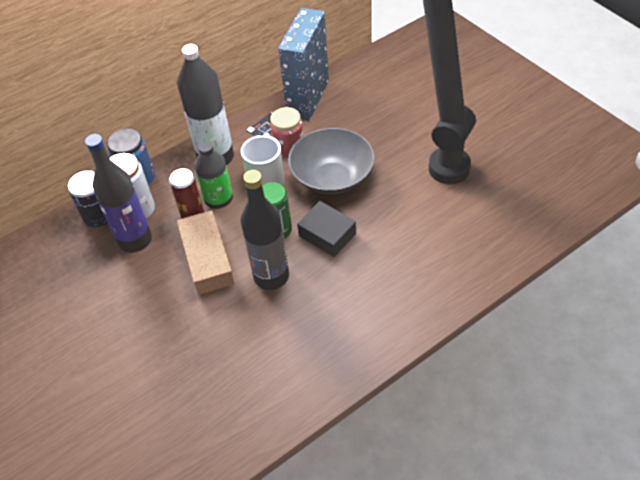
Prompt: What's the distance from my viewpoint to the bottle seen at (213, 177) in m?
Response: 1.56 metres.

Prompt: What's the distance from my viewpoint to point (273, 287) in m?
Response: 1.49 metres.

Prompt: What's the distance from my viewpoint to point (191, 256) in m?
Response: 1.50 metres.

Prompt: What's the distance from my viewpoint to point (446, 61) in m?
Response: 1.42 metres.

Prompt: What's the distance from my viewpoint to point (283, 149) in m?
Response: 1.70 metres.

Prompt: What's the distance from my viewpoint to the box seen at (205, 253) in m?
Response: 1.51 metres.

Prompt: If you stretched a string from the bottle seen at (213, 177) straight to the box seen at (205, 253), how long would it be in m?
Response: 0.17 metres.

